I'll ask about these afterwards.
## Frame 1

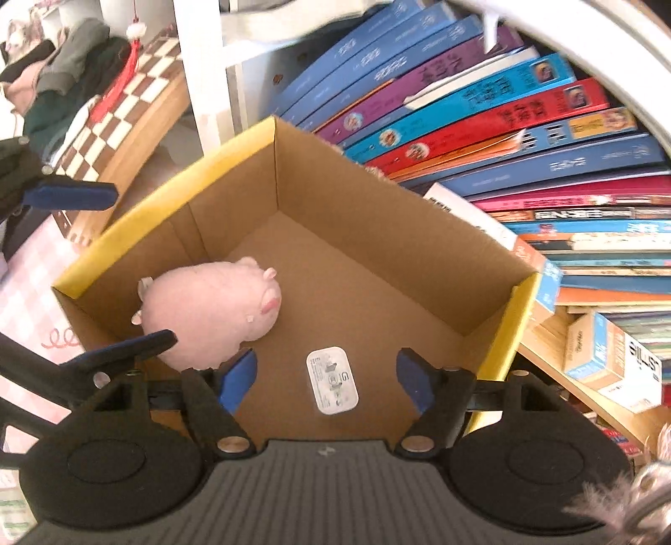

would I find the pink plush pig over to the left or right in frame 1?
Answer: left
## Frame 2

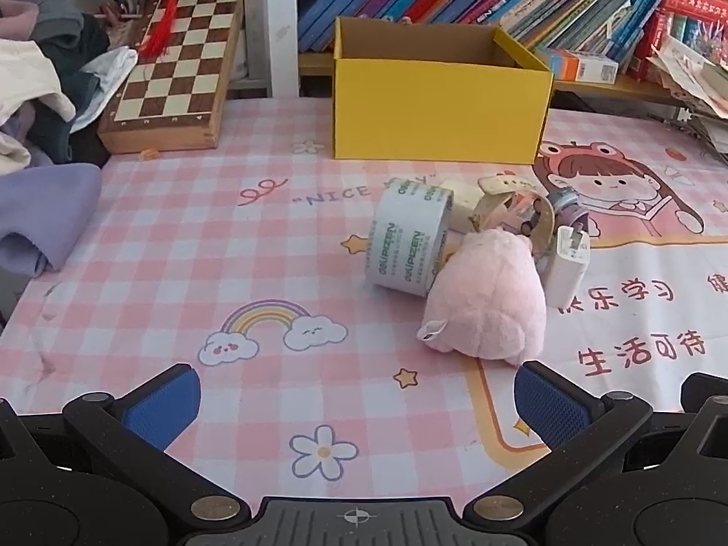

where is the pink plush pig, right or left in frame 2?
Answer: right
